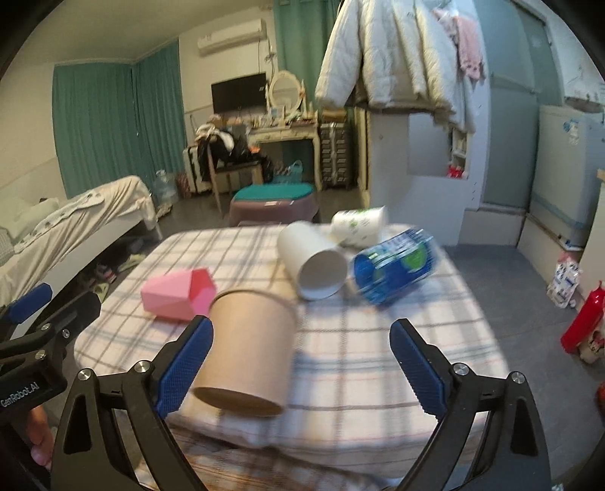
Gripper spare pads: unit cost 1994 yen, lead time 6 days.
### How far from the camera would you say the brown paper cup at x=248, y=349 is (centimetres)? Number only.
15.0

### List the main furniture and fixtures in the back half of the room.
There's a vanity with a mirror, a chair with clothes on it, a dark screen, a wall air conditioner, a suitcase and green curtains.

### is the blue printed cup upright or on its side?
on its side

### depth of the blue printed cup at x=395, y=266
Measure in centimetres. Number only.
24.2

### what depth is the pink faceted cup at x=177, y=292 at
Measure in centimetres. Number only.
23.8

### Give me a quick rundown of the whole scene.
It's a lived-in bedroom with a plaid-covered table in front of the gripper and several cups on it. A bed is on the left, a vanity with an oval mirror is at the back, and jackets hang on the upper right. There's a red fire extinguisher near the right edge.

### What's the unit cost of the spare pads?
The spare pads cost 1994 yen each.

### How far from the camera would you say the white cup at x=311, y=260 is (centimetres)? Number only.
26.0

